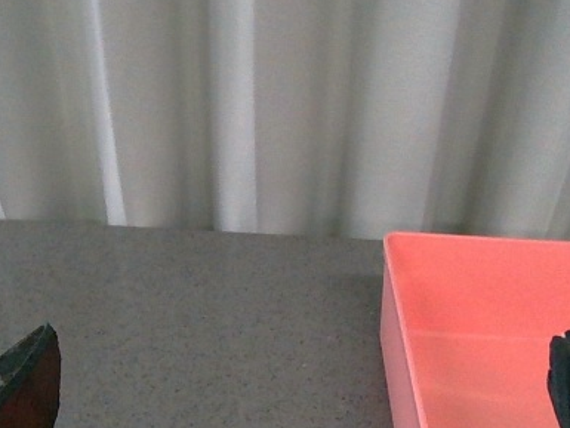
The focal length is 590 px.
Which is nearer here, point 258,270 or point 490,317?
point 490,317

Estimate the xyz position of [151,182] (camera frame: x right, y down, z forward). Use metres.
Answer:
(-0.158, -0.037, 0.691)

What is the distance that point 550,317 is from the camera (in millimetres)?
545

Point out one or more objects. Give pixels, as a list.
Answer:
- bin (513, 248)

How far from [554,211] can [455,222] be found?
0.120m

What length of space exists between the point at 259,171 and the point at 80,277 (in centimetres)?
22.5

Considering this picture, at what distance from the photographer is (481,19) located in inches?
23.95

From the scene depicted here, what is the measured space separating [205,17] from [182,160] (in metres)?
0.171

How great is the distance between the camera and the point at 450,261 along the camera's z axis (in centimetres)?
52.1

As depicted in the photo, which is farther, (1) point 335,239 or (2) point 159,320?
(1) point 335,239

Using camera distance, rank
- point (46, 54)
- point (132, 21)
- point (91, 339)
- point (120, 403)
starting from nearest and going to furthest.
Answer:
point (120, 403) < point (91, 339) < point (132, 21) < point (46, 54)

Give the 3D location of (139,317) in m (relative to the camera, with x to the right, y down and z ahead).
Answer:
(-0.139, 0.100, 0.558)

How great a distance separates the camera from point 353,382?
49.8cm

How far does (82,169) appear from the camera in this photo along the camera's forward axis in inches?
28.48

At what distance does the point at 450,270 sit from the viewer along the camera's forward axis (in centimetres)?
52.5

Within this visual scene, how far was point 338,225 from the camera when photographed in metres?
0.742

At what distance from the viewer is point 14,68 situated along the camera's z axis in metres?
0.631

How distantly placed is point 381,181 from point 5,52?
1.438 feet
